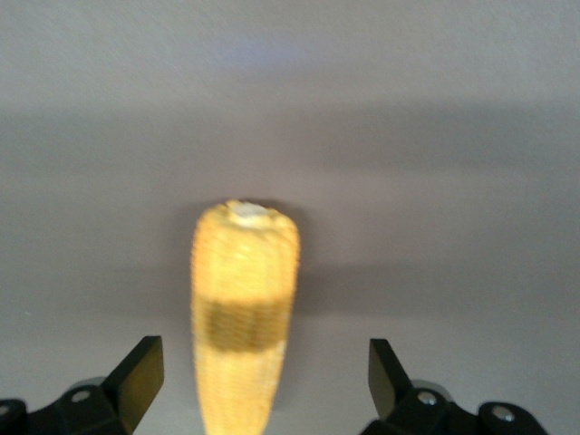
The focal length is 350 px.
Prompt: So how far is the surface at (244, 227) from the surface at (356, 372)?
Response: 13.8 cm.

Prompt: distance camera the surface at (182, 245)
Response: 19.9 cm.

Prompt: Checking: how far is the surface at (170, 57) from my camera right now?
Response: 16.3 cm.

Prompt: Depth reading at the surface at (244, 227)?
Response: 15.7 cm.

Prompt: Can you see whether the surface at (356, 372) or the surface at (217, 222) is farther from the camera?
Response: The surface at (356, 372).

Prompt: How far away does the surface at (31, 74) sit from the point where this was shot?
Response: 16.7 cm.

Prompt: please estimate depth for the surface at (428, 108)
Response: 16.8 cm.

